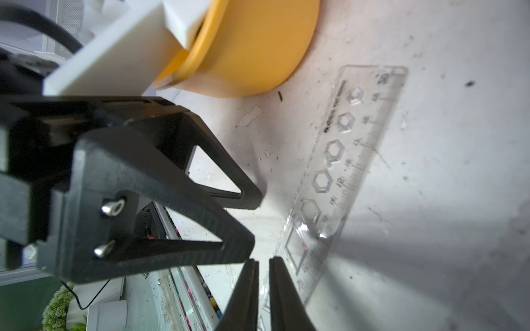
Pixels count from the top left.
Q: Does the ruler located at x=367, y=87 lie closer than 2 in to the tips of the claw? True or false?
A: false
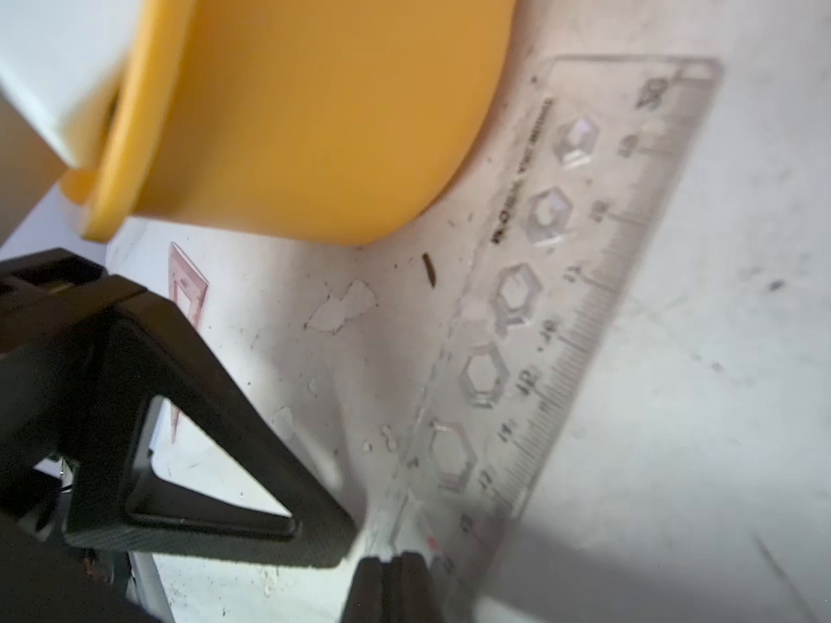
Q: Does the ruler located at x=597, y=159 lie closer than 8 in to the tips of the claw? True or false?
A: true
